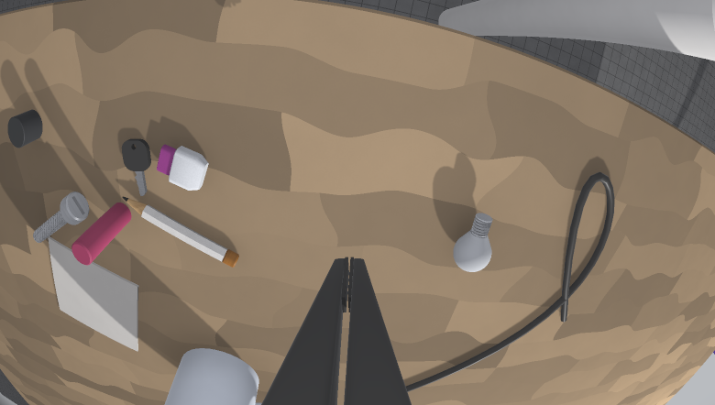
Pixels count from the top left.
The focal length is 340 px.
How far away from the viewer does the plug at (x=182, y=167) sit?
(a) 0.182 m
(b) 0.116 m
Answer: a
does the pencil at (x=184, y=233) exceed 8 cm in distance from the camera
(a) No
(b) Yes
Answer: b
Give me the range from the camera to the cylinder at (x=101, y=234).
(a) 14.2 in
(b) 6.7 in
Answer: b
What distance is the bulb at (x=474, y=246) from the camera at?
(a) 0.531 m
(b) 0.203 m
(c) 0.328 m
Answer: b
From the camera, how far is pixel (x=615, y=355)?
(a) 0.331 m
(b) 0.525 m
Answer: a
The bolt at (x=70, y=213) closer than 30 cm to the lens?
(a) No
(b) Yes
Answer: b
